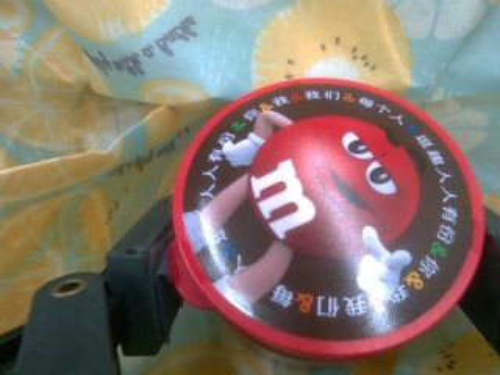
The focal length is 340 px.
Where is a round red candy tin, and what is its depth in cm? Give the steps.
Position in the image: (328, 214)
Opposite edges: (174, 212), (482, 227)
Size in pixels = √((482 - 174)² + (227 - 212)²) = 308 px
True size ≈ 5.9 cm
Depth = focal length · true size / size in pixels = 340 · 5.9 / 308 = 6.5 cm
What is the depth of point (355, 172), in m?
0.067
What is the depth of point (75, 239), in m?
0.107
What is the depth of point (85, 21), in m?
0.098
